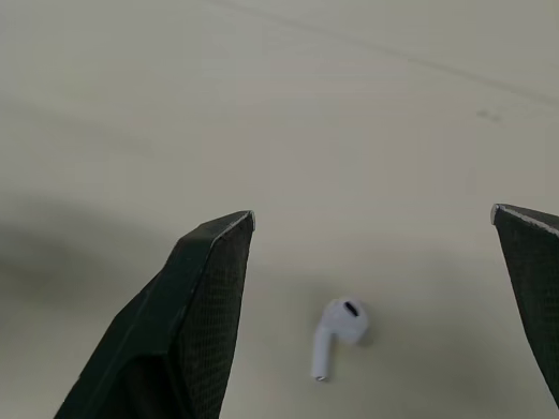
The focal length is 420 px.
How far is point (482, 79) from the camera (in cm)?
22.5
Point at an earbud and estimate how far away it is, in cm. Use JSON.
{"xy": [344, 318], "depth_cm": 13.8}
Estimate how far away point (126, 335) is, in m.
0.059
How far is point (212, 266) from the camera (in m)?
0.073
